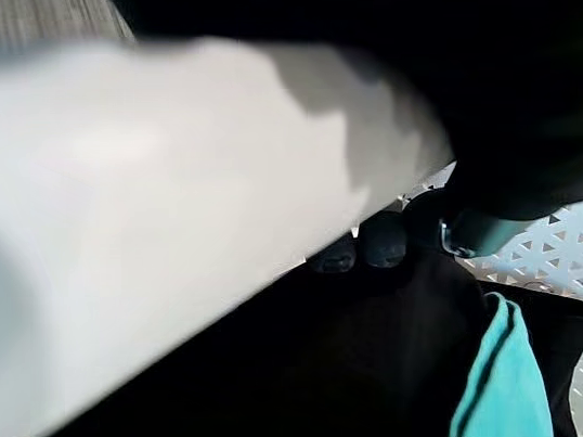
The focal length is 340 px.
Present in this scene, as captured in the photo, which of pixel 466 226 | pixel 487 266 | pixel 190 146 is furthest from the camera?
pixel 487 266

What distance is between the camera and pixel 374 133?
0.071 m

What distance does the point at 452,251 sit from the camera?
0.097m

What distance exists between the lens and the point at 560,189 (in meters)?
0.064

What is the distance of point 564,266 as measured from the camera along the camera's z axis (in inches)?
6.74

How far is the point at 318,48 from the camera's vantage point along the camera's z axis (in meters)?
0.064

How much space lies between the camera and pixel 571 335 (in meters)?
0.151

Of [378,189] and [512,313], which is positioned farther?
[512,313]

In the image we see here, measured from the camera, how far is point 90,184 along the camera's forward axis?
55mm

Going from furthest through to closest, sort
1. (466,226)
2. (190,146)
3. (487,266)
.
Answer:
(487,266) > (466,226) > (190,146)

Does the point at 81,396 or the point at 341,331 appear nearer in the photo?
the point at 81,396

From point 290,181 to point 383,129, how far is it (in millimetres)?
23

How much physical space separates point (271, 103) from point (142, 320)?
45 millimetres

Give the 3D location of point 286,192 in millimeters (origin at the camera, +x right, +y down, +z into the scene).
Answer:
(-1, -5, 68)

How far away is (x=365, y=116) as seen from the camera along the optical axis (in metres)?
0.069

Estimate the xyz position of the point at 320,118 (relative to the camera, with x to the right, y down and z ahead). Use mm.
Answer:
(6, -20, 67)

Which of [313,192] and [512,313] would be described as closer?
[313,192]

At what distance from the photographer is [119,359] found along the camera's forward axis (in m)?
0.062

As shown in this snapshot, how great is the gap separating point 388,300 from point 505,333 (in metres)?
0.043

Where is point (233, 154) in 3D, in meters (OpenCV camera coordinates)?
(-0.010, -0.012, 0.063)
